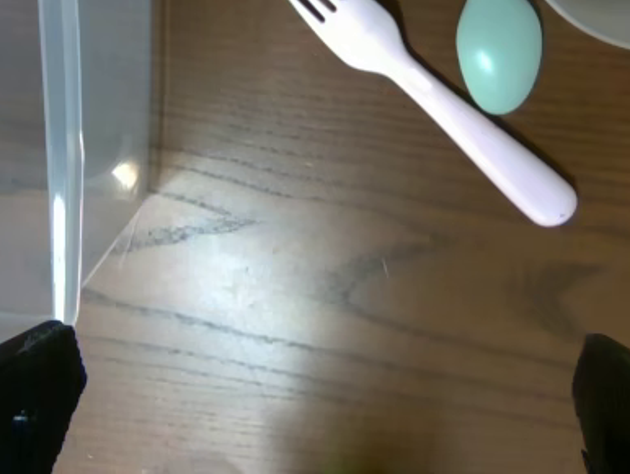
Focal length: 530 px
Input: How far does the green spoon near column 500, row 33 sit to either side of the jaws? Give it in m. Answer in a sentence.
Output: To line the gripper up with the green spoon near column 500, row 33, it needs to move 0.070 m to the right.
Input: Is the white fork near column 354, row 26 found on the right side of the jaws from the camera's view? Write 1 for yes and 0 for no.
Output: 1
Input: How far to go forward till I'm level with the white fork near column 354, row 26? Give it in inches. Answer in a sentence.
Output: Only counting the approach direction, the white fork near column 354, row 26 is forward of the fingertip plane by 5.7 in.
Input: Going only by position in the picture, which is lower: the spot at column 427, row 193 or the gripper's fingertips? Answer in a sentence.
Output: In the picture, the gripper's fingertips appear lower than the spot at column 427, row 193.
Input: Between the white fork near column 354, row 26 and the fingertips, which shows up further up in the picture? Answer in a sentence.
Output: The white fork near column 354, row 26 is further up in the picture.
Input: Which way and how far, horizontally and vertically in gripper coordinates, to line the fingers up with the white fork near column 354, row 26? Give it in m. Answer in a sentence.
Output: To line the gripper up with the white fork near column 354, row 26 in its own frame, it should move 0.013 m to the right and 0.038 m up.
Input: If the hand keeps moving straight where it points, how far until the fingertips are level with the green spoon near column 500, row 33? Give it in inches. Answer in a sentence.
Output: Measured along the approach axis, the fingertips are short of the green spoon near column 500, row 33 by 5.6 in.
